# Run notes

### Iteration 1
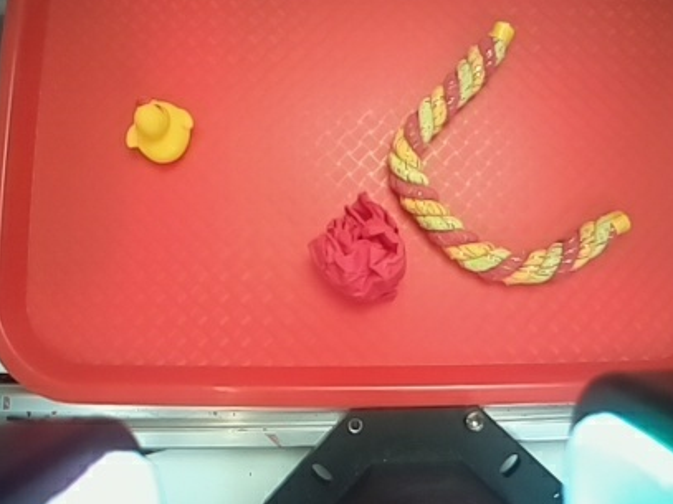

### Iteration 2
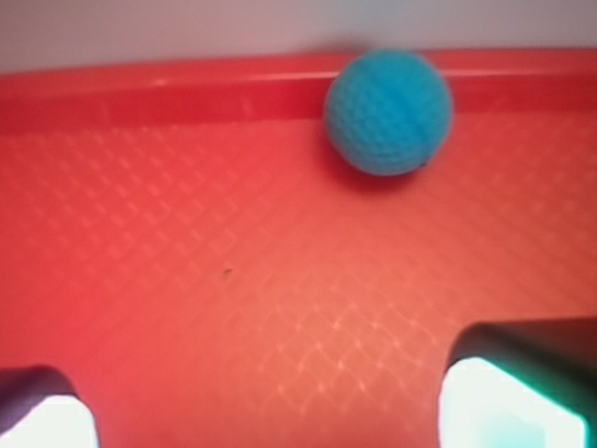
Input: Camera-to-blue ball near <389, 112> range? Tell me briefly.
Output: 15.9 cm.
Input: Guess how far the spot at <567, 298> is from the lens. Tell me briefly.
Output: Close to 16.9 cm.
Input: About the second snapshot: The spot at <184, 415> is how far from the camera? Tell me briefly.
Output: About 14.9 cm.
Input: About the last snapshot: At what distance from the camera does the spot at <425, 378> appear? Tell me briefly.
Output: 15.7 cm, roughly.
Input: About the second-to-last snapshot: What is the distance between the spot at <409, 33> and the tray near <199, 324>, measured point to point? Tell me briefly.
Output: I'd say 20.5 cm.
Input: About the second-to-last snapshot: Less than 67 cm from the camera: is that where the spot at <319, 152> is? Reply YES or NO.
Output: YES
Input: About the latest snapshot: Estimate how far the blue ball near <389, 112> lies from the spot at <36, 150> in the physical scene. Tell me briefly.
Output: The distance is about 14.0 cm.
